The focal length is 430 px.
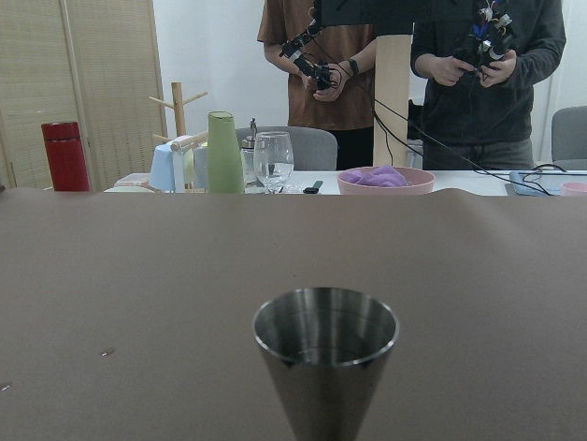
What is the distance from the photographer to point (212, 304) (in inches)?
15.35

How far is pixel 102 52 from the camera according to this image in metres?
1.87

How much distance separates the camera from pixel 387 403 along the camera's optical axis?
0.27m

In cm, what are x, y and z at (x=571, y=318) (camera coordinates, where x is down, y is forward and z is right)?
(8.0, 35.0, 22.5)

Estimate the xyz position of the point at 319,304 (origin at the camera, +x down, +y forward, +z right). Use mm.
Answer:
(32, 165, 10)

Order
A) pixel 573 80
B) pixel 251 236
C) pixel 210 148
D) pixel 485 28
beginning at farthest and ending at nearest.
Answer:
pixel 573 80 → pixel 485 28 → pixel 210 148 → pixel 251 236

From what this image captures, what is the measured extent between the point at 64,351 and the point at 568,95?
2.76 m

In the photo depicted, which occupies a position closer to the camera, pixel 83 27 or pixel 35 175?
pixel 35 175

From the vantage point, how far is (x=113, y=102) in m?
1.95

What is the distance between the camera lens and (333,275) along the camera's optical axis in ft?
1.44

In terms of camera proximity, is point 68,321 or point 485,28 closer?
point 68,321

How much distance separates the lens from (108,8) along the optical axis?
73.02 inches

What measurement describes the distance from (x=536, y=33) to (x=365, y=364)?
1.60 meters

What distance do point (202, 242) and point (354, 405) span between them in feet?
1.39

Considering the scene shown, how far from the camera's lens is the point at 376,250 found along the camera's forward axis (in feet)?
1.64

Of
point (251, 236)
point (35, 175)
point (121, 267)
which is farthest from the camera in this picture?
point (35, 175)

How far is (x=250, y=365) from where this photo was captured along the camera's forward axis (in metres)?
0.30

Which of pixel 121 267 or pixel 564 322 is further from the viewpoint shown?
pixel 121 267

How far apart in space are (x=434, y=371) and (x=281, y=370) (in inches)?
7.76

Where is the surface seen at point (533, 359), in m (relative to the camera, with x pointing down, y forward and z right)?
(0.097, 0.302, 0.168)

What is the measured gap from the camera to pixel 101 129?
6.319 ft

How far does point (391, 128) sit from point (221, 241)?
86.2 centimetres

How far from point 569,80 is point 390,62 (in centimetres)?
170.2
